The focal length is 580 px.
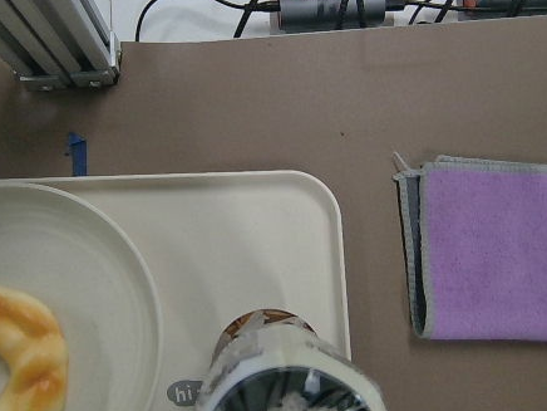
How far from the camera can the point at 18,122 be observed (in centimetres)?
40.0

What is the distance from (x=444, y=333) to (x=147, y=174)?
0.727 ft

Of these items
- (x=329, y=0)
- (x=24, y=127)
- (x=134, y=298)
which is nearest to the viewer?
(x=134, y=298)

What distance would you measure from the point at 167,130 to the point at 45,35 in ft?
0.353

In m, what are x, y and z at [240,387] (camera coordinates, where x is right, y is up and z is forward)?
(-0.011, -0.060, 0.194)

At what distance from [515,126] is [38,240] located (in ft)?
1.115

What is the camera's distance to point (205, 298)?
1.273ft

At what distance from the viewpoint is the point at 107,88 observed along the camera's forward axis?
1.335ft

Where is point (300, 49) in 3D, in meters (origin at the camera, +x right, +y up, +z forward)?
(0.020, 0.114, 0.420)

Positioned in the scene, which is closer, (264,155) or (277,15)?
(264,155)

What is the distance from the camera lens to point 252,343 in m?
0.222

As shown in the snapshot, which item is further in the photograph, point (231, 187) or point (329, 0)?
point (329, 0)

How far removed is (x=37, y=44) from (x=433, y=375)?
1.061 ft

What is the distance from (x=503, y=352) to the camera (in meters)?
0.395

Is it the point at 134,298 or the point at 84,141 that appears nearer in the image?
the point at 134,298

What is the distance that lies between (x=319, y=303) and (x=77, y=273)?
16.1 cm

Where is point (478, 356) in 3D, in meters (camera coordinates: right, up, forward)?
(0.134, -0.099, 0.393)

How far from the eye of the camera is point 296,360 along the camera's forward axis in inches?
7.83

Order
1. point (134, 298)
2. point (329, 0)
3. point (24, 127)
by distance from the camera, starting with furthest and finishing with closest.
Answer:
point (329, 0)
point (24, 127)
point (134, 298)

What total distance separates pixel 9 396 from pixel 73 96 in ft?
0.657

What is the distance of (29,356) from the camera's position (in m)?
0.346

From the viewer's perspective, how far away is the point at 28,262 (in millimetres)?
380

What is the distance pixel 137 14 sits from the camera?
524mm
